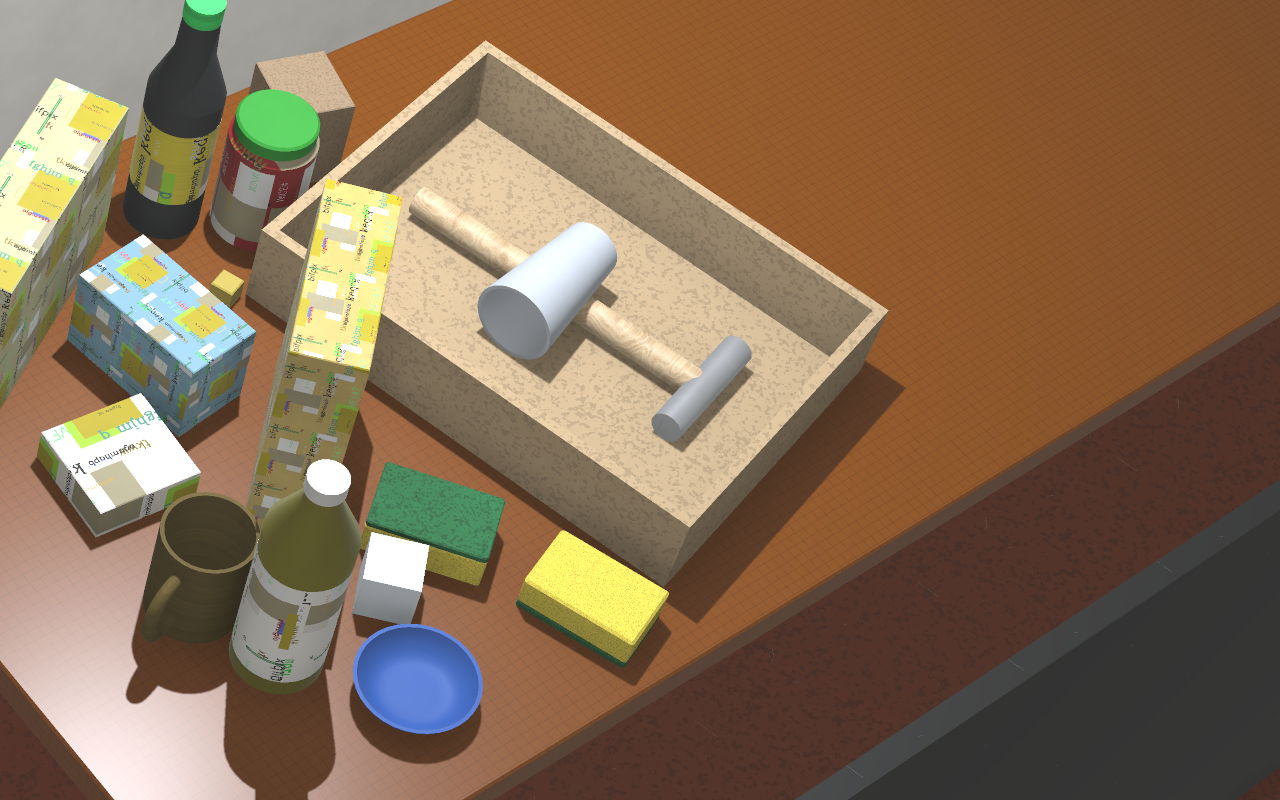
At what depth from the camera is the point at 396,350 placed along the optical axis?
250.0 cm

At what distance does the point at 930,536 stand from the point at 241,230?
1060 mm

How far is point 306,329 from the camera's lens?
2274mm

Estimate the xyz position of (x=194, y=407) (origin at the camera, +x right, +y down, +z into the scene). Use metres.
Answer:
(-0.329, 0.006, 2.444)

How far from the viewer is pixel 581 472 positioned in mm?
2462

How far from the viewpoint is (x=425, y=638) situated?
238.0 cm

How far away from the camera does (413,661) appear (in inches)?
93.60

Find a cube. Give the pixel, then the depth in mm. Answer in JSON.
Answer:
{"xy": [390, 579], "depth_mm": 2370}

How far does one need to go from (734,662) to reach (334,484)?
1.087m

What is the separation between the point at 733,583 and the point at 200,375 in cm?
43.1

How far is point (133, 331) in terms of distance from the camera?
242.5 centimetres

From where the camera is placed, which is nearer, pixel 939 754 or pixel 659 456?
pixel 939 754

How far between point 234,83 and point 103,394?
0.715m

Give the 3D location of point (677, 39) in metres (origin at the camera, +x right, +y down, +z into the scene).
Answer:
(0.033, -0.313, 2.872)

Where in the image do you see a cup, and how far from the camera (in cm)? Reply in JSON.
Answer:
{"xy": [546, 291], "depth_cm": 255.2}

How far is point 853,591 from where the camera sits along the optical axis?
130.81 inches

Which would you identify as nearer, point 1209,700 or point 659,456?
point 659,456

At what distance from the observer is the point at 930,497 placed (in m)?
2.609
